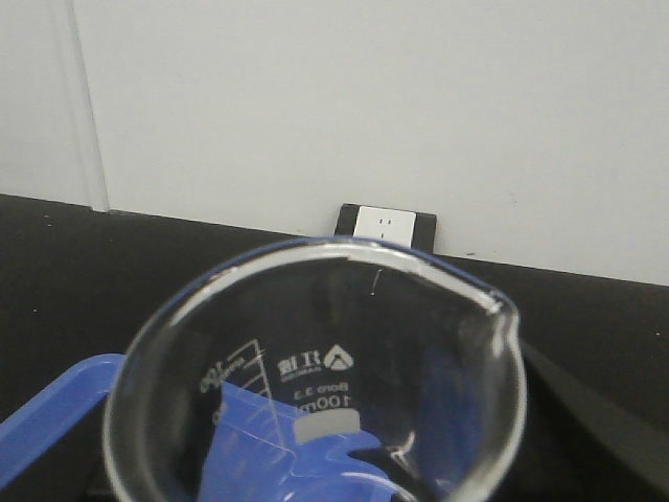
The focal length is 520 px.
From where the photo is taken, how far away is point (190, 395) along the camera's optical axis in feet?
0.332

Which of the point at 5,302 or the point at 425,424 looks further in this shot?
the point at 5,302

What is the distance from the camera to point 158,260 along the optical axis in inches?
30.59

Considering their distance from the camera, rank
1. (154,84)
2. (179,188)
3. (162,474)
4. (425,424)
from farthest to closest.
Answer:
(179,188) → (154,84) → (425,424) → (162,474)

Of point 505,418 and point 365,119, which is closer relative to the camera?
point 505,418

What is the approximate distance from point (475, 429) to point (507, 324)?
21 millimetres

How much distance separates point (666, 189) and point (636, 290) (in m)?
0.148

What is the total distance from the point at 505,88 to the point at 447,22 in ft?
0.386

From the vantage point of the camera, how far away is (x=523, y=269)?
79.9cm

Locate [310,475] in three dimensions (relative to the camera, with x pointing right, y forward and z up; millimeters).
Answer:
(-5, 120, -56)

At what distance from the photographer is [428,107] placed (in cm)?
73.9

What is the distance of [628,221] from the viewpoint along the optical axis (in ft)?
2.439

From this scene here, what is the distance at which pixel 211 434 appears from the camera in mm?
106

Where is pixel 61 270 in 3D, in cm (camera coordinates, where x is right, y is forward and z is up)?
(-38.9, 74.2, -5.2)

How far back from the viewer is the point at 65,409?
1.616ft

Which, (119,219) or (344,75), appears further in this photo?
(119,219)

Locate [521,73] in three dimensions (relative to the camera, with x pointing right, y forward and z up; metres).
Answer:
(0.250, 0.694, 0.214)

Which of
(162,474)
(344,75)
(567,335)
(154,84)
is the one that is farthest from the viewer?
(154,84)

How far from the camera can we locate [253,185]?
33.88 inches

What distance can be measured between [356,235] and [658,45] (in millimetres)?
457

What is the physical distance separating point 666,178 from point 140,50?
2.577 ft

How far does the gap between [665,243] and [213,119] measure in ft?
2.292

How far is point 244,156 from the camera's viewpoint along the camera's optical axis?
84.1cm
